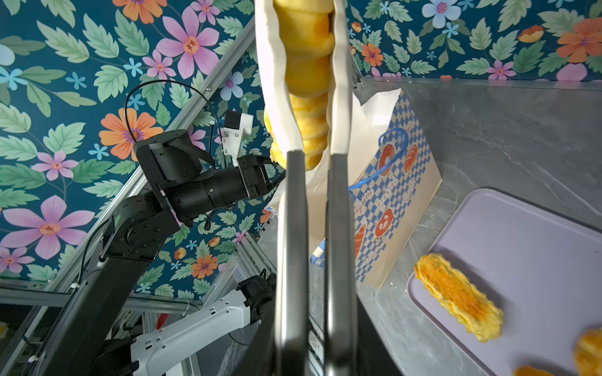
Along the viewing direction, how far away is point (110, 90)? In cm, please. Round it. 46 cm.
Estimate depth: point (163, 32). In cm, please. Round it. 49 cm.
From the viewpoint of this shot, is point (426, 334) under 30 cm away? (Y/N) N.
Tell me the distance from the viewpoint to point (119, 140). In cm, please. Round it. 50 cm.
